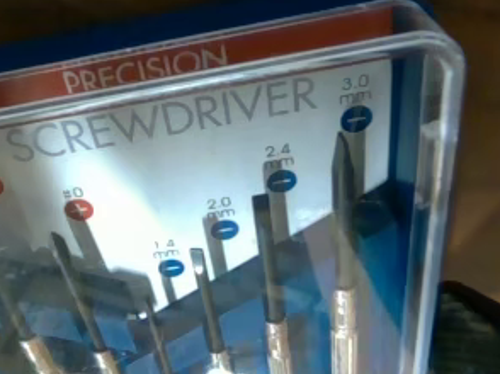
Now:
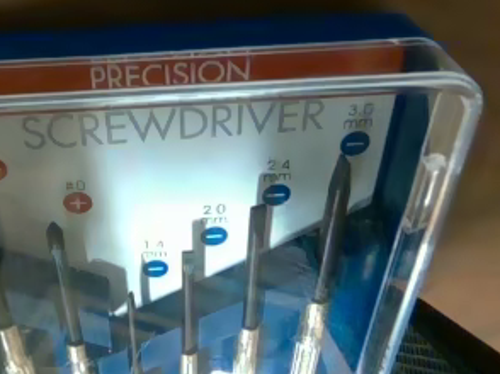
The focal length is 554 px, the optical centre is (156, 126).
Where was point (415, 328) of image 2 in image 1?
on the gripper
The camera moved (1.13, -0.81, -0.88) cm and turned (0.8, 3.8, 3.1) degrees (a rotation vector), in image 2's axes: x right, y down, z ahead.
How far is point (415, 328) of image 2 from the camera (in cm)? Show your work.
Match in image 1: it moves with the camera, so can't triangulate
Depth by eye ≈ 7.7 cm
